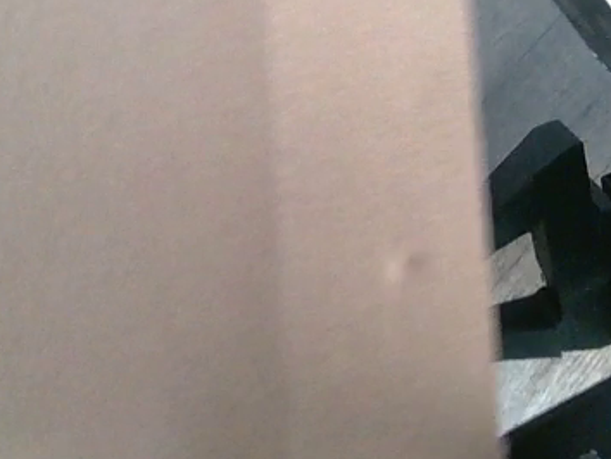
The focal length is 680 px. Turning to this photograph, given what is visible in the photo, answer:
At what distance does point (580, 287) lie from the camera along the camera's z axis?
18.2 centimetres

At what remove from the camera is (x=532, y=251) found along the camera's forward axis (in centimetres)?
26.0

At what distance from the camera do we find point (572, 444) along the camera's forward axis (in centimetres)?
10.7

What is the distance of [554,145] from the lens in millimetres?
167

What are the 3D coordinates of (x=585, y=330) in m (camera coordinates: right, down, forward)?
(0.081, 0.029, 0.189)

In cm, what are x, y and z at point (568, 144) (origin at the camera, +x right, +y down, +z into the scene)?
(6.5, -2.1, 16.4)

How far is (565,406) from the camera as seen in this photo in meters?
0.112

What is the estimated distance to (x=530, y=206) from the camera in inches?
6.67

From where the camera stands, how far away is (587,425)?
4.23 inches

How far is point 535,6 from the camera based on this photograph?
0.893ft

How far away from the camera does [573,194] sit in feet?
0.554
